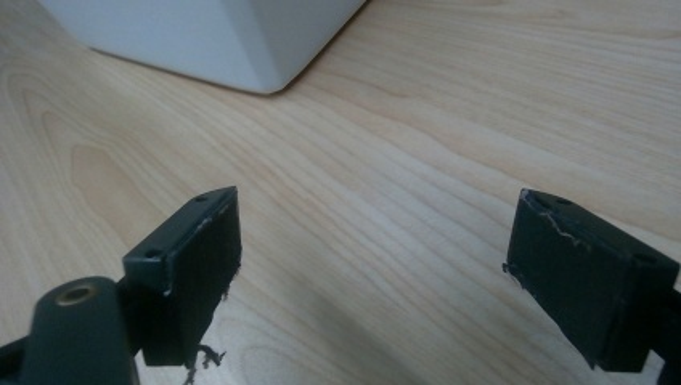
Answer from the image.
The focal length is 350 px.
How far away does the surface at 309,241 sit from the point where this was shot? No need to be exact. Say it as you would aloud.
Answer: Fourteen centimetres.
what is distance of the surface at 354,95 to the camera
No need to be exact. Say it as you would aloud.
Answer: Eighteen centimetres.
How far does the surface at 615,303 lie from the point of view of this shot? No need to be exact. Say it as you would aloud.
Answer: Six centimetres.
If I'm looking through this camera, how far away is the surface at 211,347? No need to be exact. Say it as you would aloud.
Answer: Twelve centimetres.
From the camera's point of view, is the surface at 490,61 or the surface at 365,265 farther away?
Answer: The surface at 490,61.
